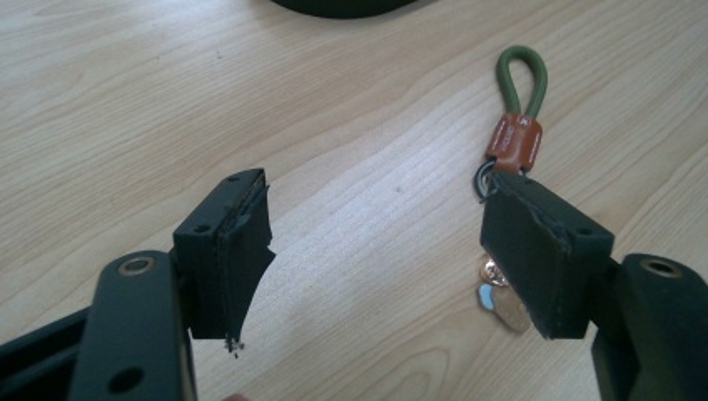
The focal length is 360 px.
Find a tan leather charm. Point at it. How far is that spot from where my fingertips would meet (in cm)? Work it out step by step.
Where the fingertips would meet: at (370, 184), depth ≈ 10.8 cm
Tan leather charm: at (515, 142), depth ≈ 20.2 cm
Forward = object depth - fingertip depth = 20.2 - 10.8 = 9.4 cm
Right of the fingertips ≈ 8.5 cm
Down from the fingertips ≈ -2.8 cm
Distance = √(forward² + right² + down²) = √(9.4² + 8.5² + (-2.8)²) = 13.0 cm
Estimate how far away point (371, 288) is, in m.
0.17
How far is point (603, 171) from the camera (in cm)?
21.3
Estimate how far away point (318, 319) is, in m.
0.17
